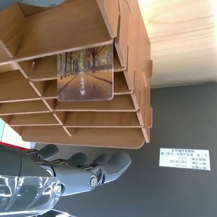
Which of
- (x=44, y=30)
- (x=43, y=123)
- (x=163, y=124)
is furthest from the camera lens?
(x=163, y=124)

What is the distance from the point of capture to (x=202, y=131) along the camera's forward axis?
1.086 feet

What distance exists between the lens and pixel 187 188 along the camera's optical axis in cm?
29.3

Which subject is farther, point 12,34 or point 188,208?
point 188,208

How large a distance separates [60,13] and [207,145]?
279 mm

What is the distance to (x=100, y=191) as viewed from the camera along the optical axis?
31.9cm

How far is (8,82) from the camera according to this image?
9.67 inches

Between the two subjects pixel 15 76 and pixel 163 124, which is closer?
pixel 15 76

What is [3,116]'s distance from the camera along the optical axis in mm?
275

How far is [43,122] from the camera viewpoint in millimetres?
260

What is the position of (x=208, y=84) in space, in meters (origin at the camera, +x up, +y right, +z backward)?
(0.043, 0.175, -0.374)

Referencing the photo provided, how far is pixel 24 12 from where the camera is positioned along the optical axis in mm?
201

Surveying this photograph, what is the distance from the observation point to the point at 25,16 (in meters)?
0.20

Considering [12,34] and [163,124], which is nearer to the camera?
[12,34]

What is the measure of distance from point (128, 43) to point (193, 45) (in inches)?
6.19

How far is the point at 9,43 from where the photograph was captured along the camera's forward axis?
182 millimetres

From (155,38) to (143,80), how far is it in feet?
0.28

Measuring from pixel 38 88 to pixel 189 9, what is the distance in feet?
0.64

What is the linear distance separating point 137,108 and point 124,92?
0.03m

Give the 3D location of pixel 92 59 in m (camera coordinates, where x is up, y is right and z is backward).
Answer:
(0.045, -0.015, -0.182)

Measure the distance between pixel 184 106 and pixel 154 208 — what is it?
0.18m

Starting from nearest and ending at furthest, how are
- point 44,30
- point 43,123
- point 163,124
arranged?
point 44,30 → point 43,123 → point 163,124

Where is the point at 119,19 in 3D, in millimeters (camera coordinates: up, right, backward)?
(71, 8, -158)
